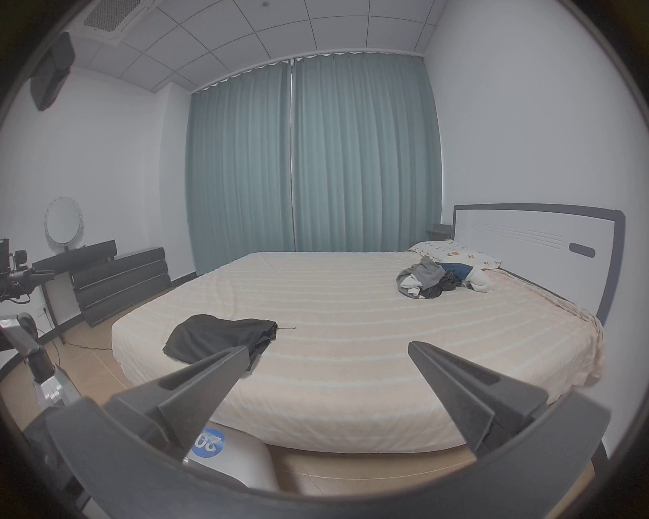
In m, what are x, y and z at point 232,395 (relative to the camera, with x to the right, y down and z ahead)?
(-0.200, 0.296, 0.297)

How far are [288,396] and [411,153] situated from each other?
219.1 centimetres

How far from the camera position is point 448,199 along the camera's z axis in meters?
1.562

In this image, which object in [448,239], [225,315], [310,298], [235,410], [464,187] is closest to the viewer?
[235,410]

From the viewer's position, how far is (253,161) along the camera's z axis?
1.834 metres

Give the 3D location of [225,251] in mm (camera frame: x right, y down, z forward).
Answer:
(-1317, -112, 2167)

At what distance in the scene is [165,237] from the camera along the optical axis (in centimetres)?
176.5

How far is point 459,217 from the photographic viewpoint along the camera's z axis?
1345 millimetres

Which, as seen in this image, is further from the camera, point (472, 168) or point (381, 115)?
point (381, 115)

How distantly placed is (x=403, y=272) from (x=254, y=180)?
6.249 feet

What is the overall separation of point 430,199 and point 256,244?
6.934 ft

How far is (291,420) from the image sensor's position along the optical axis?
0.906 ft

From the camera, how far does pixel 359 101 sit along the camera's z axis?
1.522 metres

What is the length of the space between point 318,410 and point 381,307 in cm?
43.3

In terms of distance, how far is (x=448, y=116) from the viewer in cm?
121.5

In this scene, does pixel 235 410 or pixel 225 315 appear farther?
pixel 225 315

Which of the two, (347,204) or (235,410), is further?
(347,204)

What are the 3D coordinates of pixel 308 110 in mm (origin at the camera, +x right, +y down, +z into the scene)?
(-179, -1691, 1614)

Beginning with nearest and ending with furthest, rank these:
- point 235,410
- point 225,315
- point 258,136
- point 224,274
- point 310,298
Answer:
point 235,410 < point 225,315 < point 310,298 < point 224,274 < point 258,136

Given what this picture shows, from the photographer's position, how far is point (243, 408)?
28.8cm

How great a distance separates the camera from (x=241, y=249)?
2128 millimetres

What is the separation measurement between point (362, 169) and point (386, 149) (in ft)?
1.191

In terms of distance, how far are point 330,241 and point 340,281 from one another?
1100 mm
